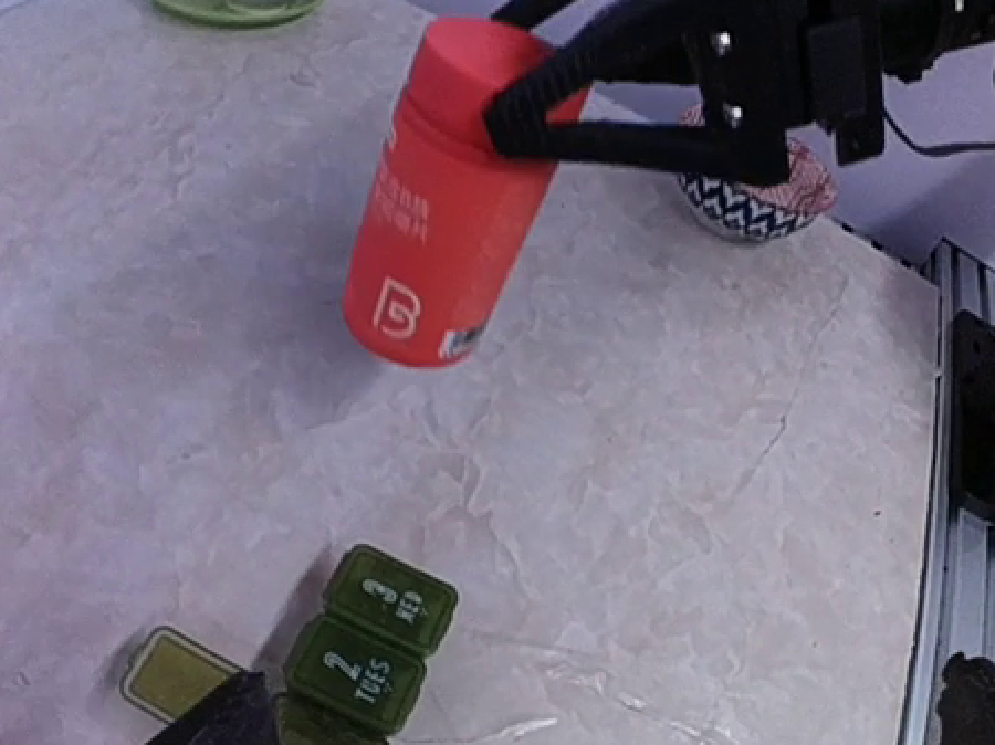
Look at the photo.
1. For a robot that picked up the red-orange bottle, which way would it carry it to reach the patterned bowl at (737, 211), left or right in the frame?
Right
2. Would moving the gripper ahead by 200 mm carry its fingertips past the patterned bowl at (737, 211)? (Y/N)
N
3. To end up at the red-orange bottle, does the patterned bowl at (737, 211) have to move farther from the camera or closer to it?
Closer
